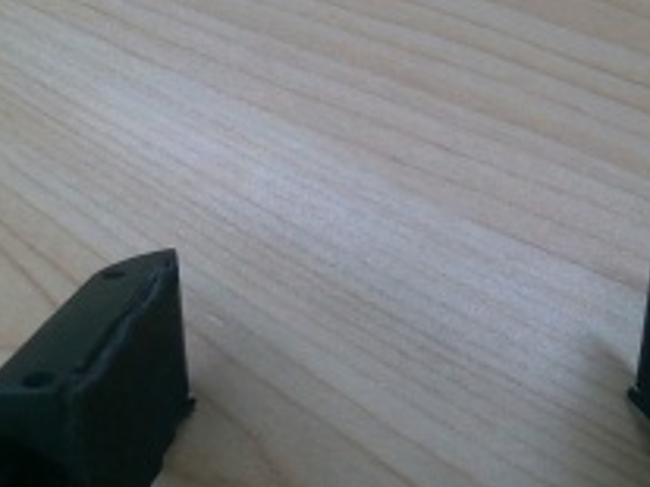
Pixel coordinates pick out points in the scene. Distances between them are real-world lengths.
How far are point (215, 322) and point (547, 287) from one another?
55 millimetres

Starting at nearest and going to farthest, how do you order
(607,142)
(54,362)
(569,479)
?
(54,362)
(569,479)
(607,142)

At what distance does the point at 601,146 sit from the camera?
0.125 m

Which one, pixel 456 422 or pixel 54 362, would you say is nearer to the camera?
pixel 54 362

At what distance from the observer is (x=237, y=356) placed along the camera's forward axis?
108 millimetres

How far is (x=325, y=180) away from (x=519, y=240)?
36 millimetres

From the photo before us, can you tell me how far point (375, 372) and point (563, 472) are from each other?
0.031m

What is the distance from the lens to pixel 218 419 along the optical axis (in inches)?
4.05

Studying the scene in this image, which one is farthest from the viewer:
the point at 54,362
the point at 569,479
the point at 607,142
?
the point at 607,142

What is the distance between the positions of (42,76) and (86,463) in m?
0.099

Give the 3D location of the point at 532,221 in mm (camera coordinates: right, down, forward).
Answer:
(36, -4, 118)

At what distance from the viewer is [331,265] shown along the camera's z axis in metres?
0.115

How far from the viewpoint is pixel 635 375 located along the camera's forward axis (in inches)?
4.06

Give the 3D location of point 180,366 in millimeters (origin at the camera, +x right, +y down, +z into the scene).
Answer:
(-21, 18, 103)

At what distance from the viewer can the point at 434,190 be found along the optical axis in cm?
12.2

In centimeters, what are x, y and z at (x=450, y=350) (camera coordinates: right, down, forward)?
(2.0, 1.7, 10.7)

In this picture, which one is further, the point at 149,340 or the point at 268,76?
the point at 268,76

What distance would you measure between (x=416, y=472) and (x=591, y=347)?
0.034 m

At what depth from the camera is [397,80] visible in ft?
0.443

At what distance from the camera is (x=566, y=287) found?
4.38 inches

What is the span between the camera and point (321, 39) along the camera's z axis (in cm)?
14.1

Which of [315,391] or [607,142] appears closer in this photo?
[315,391]

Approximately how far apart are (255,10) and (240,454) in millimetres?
93
